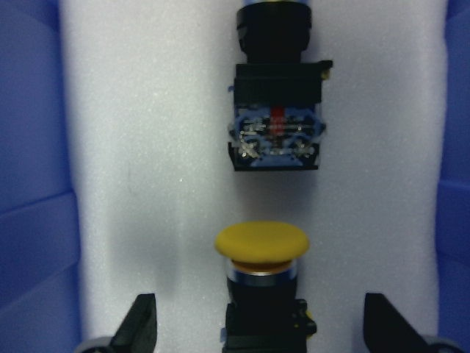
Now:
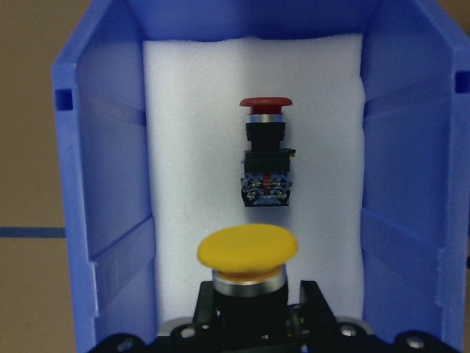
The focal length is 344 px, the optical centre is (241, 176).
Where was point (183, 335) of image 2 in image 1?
on the gripper
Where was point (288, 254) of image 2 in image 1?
moved
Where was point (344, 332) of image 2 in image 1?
on the gripper
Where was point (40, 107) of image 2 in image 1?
out of view
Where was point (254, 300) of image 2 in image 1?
moved
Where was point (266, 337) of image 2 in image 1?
moved
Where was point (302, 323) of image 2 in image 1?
on the gripper
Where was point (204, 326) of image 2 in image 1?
on the gripper
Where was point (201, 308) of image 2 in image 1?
on the gripper
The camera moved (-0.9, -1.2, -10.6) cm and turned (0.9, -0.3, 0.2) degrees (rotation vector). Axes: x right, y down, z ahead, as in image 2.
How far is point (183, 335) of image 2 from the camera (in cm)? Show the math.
Same point in image 1: it moves with the camera, so can't triangulate
Estimated depth ≈ 11.3 cm
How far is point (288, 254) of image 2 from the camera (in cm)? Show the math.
Same point in image 1: it moved, so can't triangulate
Estimated depth ≈ 14.4 cm
